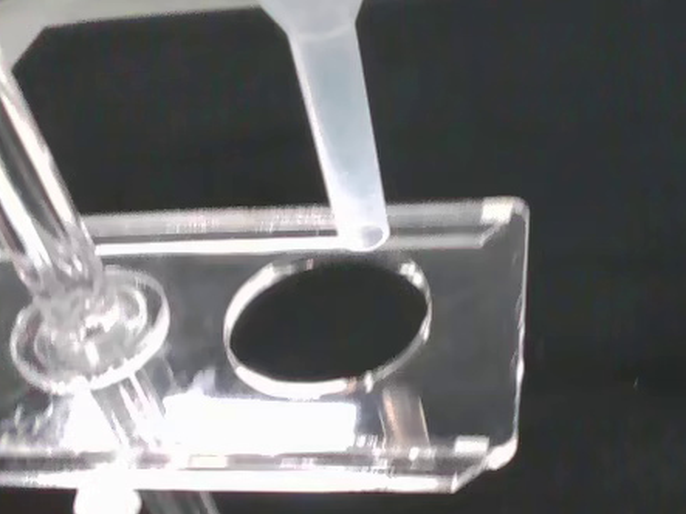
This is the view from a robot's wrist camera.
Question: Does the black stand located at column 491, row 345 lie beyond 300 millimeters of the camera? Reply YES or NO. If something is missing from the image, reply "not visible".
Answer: not visible

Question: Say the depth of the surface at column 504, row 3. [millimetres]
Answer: roughly 722 millimeters

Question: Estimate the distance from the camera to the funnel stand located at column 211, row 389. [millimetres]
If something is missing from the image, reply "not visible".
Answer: roughly 202 millimeters

